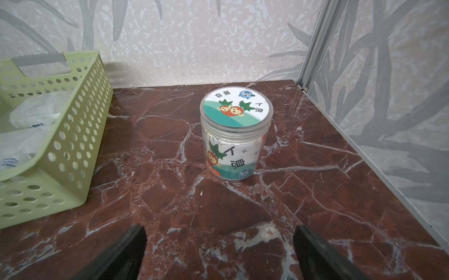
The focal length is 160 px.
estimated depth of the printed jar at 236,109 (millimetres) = 178
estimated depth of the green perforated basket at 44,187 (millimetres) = 153
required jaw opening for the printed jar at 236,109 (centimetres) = 7.2
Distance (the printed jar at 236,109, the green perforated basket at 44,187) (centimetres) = 20.5
